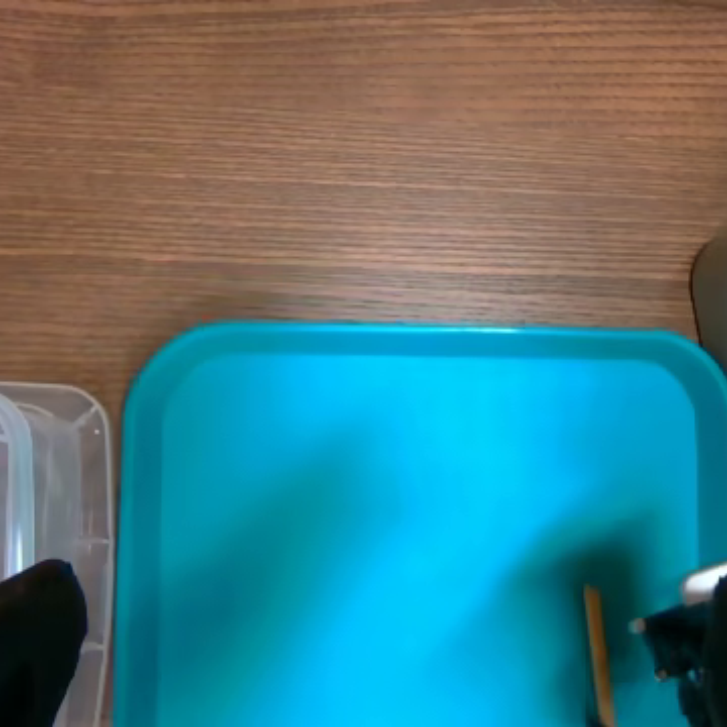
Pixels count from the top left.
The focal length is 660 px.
Question: Give me the fingertip distance to the teal tray @ (x=392, y=477).
Answer: around 226 millimetres

